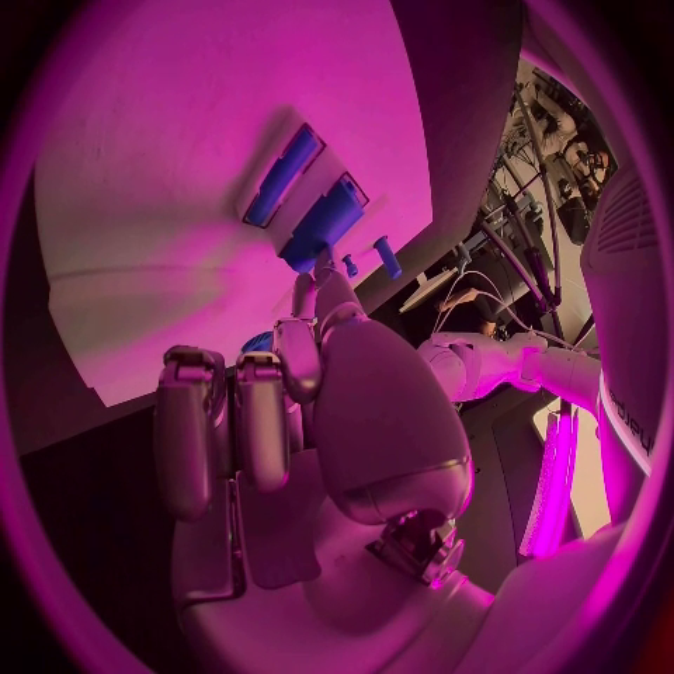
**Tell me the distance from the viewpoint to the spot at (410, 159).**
12.7cm

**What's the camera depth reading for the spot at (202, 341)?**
19.1cm

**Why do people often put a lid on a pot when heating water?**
The lid traps heat, so the water boils sooner and uses less energy.

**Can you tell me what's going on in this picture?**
A robot hand is reaching toward some blue pieces on a pale work surface, all bathed in pink-purple light, with a cluttered room in the background.

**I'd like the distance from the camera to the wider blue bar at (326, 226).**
11.0cm

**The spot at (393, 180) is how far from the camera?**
14.1cm

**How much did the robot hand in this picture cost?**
Can't tell from the photo.

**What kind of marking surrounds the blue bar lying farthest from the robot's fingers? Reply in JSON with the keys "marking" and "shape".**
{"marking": "dark outline", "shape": "rectangle"}

